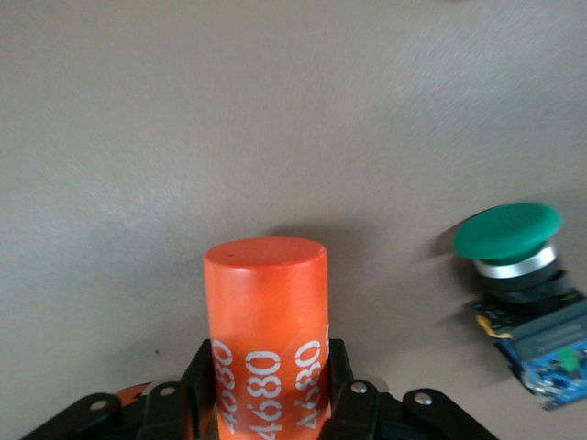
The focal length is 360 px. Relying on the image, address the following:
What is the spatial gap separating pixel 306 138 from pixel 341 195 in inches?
1.18

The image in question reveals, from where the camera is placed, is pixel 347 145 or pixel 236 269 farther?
pixel 347 145

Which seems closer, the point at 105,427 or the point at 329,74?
the point at 105,427

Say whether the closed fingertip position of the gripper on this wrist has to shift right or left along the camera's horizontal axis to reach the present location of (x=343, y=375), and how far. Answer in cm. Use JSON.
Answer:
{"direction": "right", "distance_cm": 2.7}

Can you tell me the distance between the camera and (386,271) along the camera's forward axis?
16.6cm

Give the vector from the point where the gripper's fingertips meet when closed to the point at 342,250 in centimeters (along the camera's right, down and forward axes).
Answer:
(3.2, -5.0, 0.2)

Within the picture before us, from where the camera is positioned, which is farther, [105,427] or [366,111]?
[366,111]

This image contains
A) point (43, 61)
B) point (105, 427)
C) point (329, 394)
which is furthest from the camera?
point (43, 61)

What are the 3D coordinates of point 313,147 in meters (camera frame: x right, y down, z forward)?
(0.008, -0.035, 0.160)

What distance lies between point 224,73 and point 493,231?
0.133 meters

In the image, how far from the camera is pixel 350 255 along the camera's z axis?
16.7 cm

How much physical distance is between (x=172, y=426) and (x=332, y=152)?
119 mm

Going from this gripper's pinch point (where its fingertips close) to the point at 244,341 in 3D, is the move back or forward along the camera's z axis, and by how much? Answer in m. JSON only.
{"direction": "back", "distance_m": 0.042}

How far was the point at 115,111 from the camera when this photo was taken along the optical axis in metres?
0.165

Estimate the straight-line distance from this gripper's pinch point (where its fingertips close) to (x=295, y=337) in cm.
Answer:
4.8

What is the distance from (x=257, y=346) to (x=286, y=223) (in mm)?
63

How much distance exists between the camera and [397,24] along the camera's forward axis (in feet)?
0.487

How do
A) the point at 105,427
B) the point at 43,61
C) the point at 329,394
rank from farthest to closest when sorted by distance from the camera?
the point at 43,61, the point at 329,394, the point at 105,427

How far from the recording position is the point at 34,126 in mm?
169

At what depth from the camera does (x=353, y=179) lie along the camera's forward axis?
16.1 centimetres

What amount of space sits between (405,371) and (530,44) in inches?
6.13

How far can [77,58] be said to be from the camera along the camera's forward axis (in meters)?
0.162

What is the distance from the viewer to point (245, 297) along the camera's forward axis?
11.9 cm

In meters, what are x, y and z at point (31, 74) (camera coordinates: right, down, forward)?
(-0.124, -0.070, 0.165)

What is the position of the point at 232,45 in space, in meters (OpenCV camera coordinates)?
(-0.028, -0.079, 0.156)

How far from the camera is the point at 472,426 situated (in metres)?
0.094

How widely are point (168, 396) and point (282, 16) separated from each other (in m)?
0.154
